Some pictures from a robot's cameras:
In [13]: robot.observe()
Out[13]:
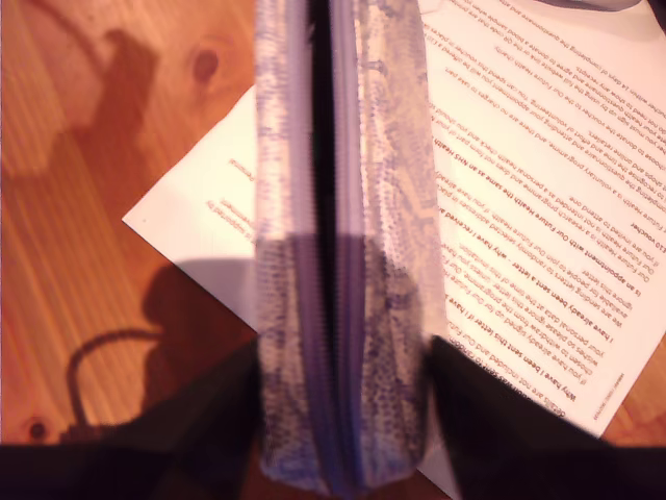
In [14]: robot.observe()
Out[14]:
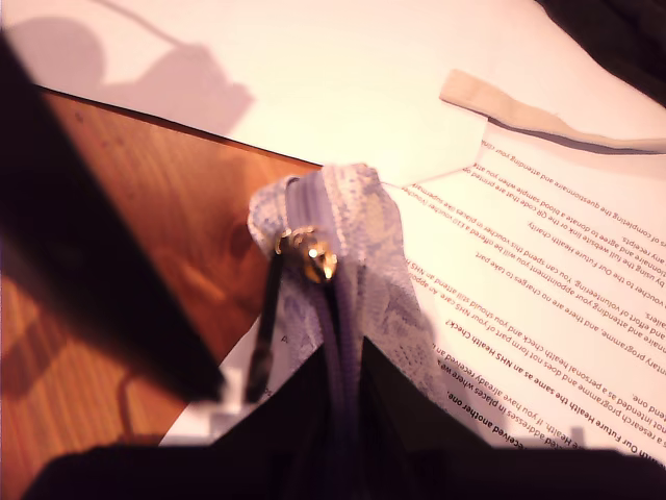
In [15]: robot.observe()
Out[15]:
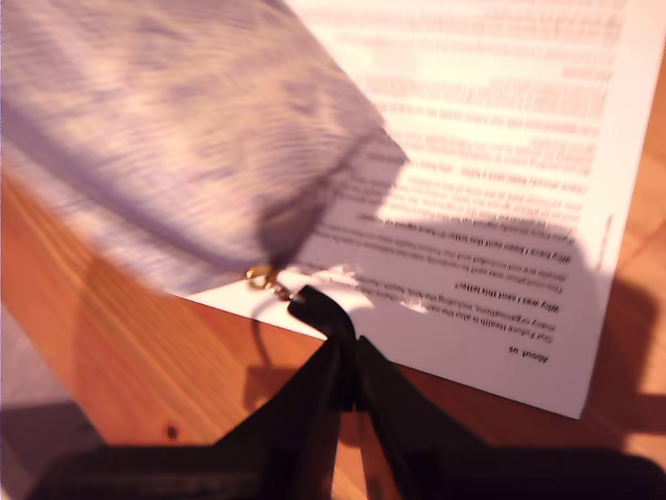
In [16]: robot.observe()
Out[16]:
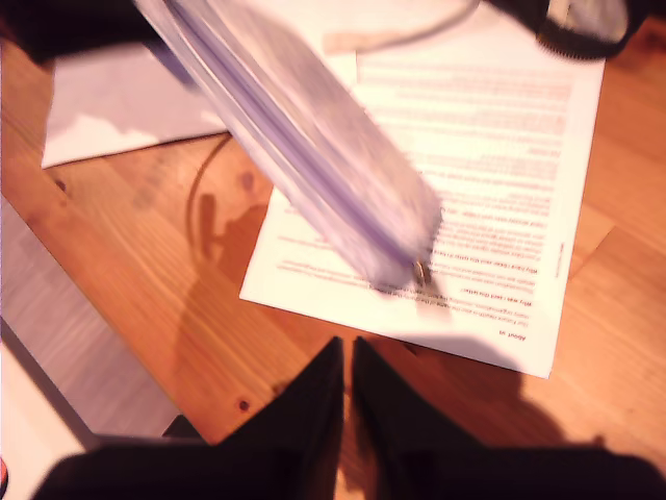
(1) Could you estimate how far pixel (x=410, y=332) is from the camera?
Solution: 11.8 inches.
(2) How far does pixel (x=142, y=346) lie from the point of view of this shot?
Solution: 13.8 inches.
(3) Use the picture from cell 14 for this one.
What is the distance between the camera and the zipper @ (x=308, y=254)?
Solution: 4.6 inches.
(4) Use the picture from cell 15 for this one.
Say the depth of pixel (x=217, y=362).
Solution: 9.4 inches.
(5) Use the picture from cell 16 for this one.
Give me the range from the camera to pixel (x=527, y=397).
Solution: 10.7 inches.
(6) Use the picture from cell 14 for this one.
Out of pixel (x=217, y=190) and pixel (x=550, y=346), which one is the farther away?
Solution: Pixel (x=217, y=190).
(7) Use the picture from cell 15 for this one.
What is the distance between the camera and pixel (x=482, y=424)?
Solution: 7.7 inches.
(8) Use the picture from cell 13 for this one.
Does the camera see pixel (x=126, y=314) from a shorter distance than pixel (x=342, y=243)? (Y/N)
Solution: N.
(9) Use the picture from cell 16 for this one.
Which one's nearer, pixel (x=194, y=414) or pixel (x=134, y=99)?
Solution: Pixel (x=194, y=414).
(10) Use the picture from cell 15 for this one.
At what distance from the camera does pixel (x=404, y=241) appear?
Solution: 8.5 inches.
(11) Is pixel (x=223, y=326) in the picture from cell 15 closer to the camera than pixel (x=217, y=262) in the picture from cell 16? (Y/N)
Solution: Y.
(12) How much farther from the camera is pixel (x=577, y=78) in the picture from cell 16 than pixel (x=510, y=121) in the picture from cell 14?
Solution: 3.7 inches.
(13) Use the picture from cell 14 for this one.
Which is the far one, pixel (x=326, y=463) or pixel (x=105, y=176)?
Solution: Pixel (x=105, y=176).
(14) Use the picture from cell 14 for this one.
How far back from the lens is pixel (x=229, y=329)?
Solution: 8.1 inches.
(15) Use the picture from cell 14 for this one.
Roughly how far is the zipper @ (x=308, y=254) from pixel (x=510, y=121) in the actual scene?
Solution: 6.1 inches.
